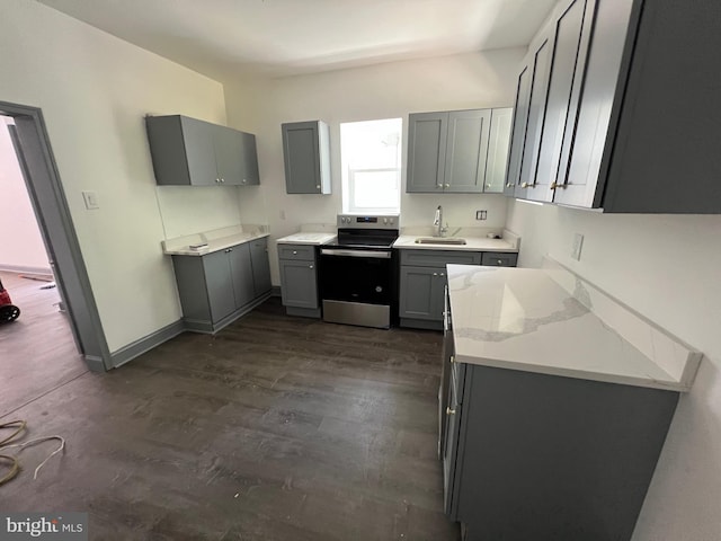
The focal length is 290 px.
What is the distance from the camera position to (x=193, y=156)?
9.27 feet

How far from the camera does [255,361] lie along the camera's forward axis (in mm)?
2598

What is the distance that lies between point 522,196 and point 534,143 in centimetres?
30

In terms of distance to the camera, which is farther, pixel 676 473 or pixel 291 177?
pixel 291 177

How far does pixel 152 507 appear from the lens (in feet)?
4.62

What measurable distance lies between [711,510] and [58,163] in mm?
3668

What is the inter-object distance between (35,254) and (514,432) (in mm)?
7269

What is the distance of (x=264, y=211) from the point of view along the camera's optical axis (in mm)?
3918

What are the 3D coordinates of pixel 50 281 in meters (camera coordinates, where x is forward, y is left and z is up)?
(4.76, 5.02, -0.17)

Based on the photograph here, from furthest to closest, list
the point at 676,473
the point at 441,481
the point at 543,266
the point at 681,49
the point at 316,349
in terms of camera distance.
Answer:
the point at 316,349
the point at 543,266
the point at 441,481
the point at 676,473
the point at 681,49

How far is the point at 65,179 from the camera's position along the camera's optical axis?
7.09 feet

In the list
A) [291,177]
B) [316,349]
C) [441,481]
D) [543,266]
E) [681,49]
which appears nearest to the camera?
[681,49]

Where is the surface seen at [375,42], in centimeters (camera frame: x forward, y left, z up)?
(261, -13, 202)

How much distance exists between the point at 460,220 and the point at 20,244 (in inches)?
281

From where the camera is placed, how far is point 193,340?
2.98 metres

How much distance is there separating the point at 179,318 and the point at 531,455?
10.8 feet

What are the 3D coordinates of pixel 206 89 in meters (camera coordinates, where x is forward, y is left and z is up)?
(3.40, 1.78, 2.09)

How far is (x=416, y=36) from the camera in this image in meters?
2.52

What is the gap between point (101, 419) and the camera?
77.2 inches

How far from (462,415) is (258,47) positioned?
328cm

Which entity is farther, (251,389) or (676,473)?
(251,389)

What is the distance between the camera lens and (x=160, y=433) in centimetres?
184

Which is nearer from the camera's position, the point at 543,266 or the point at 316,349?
the point at 543,266
